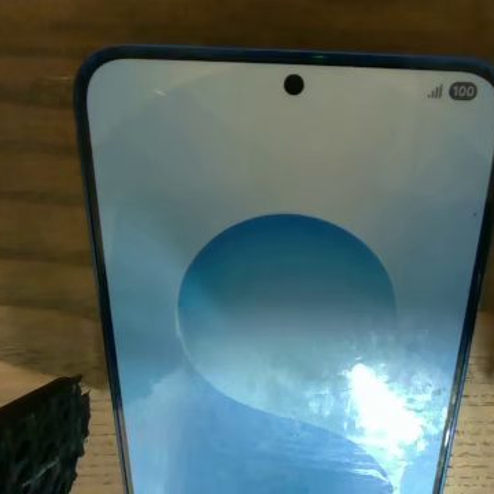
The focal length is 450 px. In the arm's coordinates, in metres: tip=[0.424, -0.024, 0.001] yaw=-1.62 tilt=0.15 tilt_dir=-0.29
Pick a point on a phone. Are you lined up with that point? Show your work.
Phone: at (295, 169)
Spot straight below the gripper: (299, 403)
Gap right in the picture ≈ -0.002 m
Gap up in the picture ≈ 0.051 m
Picture right, in the arm's axes = (cos(yaw), sin(yaw)) = (cos(-1.62), sin(-1.62)) = (-0.049, -0.999)
Picture up, in the arm's axes = (-sin(yaw), cos(yaw)) = (0.999, -0.049)
Move = gap right × picture right + gap up × picture up = -0.002 × (-0.049, -0.999) + 0.051 × (0.999, -0.049) = (0.051, -0.001) m
New position = tip + move = (0.424, -0.024) + (0.051, -0.001) = (0.475, -0.025) m
Length of the move = √(0.051² + (-0.001)²) = 0.051 m
Lined up (within 0.02 m)? 0.051 ≥ 0.02, so no
